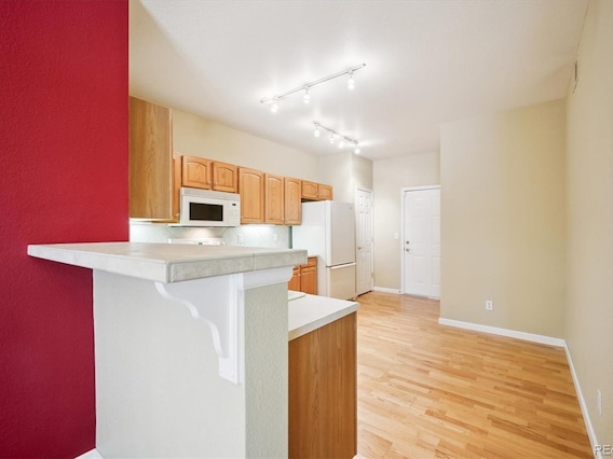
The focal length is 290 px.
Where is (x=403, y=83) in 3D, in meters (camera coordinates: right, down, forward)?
(0.92, -1.38, 2.66)

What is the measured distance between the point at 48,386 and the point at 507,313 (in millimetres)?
3965

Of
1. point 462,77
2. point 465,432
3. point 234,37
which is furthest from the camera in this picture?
point 462,77

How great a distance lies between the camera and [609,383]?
4.46 ft

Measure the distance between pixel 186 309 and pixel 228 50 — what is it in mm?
2170

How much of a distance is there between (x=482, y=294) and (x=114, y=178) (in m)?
3.82

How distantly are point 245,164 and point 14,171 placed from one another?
3.40 m

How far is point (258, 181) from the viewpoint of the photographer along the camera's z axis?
3.95 m

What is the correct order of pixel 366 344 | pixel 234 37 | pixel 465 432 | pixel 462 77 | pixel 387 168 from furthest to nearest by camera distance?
pixel 387 168, pixel 366 344, pixel 462 77, pixel 234 37, pixel 465 432

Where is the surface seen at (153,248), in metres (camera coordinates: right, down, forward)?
(-0.40, 0.05, 0.78)

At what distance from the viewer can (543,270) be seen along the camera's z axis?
3028 mm

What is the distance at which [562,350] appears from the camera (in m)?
2.85

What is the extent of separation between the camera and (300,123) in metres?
3.78

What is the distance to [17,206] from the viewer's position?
38.8 inches

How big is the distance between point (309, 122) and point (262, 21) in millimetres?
1869

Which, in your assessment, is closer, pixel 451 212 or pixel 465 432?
pixel 465 432

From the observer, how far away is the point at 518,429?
5.81 feet

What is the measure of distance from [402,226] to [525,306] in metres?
2.57

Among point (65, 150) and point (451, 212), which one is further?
point (451, 212)

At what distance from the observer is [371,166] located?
5839 mm

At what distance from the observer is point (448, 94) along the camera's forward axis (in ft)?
9.43

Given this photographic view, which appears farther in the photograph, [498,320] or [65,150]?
[498,320]

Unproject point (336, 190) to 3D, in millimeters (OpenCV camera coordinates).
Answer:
(574, -743, 5362)
